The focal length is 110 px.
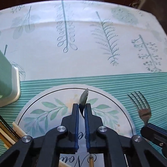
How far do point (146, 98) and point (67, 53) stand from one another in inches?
6.61

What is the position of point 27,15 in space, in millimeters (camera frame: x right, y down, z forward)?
(-138, -169, 217)

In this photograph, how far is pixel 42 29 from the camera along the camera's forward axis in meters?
0.205

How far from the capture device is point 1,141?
12.9cm

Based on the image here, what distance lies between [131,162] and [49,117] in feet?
0.425

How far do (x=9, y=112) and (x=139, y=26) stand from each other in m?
0.356

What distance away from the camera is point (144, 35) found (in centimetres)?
24.5

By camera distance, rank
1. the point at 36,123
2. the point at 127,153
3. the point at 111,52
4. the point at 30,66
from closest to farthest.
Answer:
1. the point at 127,153
2. the point at 36,123
3. the point at 30,66
4. the point at 111,52

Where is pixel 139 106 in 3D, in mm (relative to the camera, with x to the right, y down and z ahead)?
(100, 41, 181)

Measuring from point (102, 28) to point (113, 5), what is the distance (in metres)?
0.131

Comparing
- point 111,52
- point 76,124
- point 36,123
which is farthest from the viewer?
point 111,52

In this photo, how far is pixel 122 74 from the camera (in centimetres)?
19.6

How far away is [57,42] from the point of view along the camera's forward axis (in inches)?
7.82

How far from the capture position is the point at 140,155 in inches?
1.94

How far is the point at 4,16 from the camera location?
209 mm

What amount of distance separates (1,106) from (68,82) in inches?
4.80

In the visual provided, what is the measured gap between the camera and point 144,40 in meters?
0.238

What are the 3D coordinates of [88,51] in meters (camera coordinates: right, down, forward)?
(0.010, -0.058, 0.201)

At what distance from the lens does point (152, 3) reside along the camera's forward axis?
48.5 centimetres

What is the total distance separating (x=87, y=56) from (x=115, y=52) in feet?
0.193

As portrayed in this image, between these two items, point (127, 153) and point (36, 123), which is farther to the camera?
point (36, 123)

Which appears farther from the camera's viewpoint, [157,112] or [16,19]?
[16,19]

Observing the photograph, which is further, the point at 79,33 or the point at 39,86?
the point at 79,33
